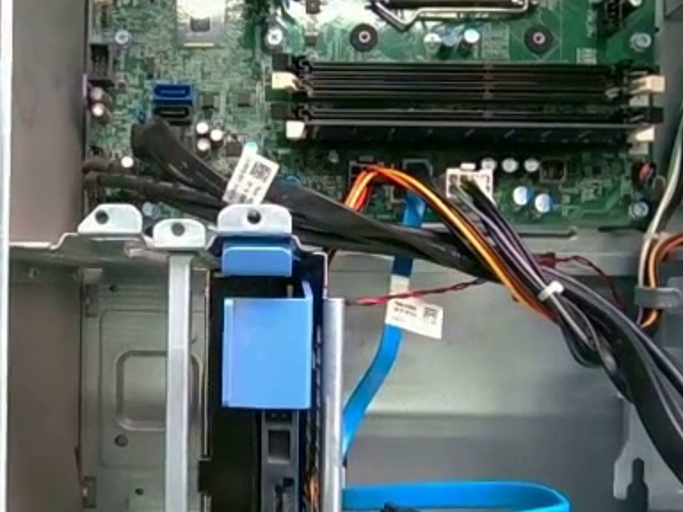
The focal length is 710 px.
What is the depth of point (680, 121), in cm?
29.5
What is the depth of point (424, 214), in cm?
29.8
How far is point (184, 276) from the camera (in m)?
0.170
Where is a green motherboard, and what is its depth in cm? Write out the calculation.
Position in the image: (173, 18)
Endpoints: (91, 40), (653, 47)
Apparent span = √((653 − 91)² + (47 − 40)²) = 562 px
Real span ≈ 24.1 cm
Distance from the camera = focal length × real span / apparent span = 710 × 24.1 / 562 = 30.4 cm
